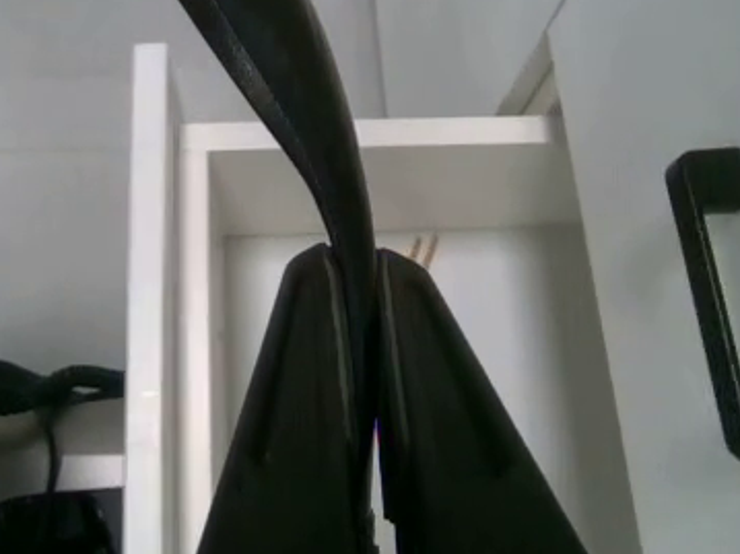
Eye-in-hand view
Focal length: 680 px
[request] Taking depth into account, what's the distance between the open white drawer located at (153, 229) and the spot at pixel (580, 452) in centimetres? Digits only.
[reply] 34.3
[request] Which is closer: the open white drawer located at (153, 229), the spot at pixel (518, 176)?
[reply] open white drawer located at (153, 229)
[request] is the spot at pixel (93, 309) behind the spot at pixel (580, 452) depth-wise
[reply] Yes.
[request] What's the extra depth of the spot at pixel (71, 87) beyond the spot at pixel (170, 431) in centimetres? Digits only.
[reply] 63.7
